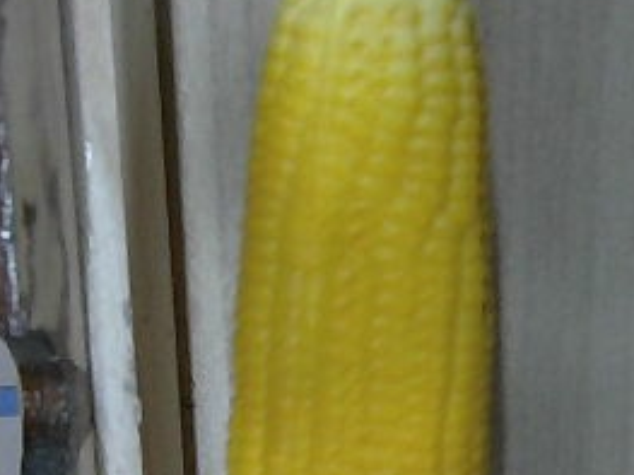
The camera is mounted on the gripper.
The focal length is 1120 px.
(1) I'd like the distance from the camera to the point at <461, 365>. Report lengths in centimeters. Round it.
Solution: 18 cm
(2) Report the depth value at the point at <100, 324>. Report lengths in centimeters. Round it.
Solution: 17 cm
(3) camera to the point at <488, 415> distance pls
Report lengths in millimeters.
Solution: 187 mm
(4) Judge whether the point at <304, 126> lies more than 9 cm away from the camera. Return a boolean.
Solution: true
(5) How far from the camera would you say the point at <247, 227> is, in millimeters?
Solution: 177 mm
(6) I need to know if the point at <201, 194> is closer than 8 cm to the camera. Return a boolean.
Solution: false
